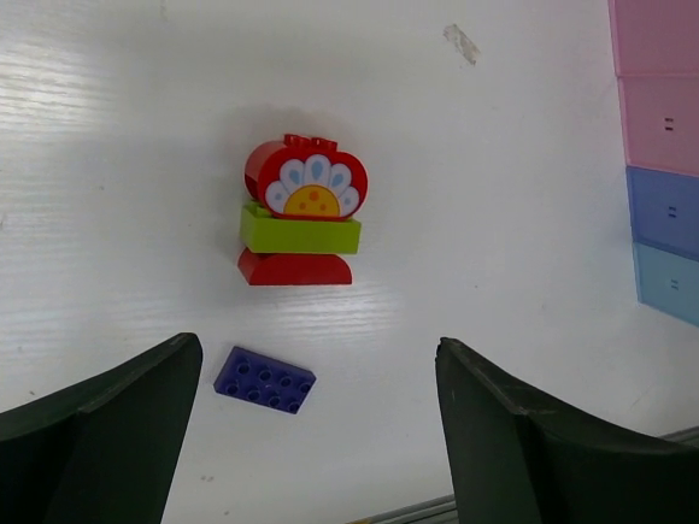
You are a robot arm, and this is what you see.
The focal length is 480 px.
Which side of the fingers is the lime green lego @ (265, 234) on, and how far over (m)? Count right as positive. -> -0.030
The purple brick @ (254, 378) sideways from the fingers: how far (m)? Count right as positive. -> -0.045
What's the range from the camera to the purple brick @ (254, 378) (m)? -> 0.312
How far off are the gripper fingertips from the light blue box @ (677, 286) (m)? -> 0.400
how far ahead along the gripper direction is the pink box @ (670, 113)
(Unit: m) -> 0.225
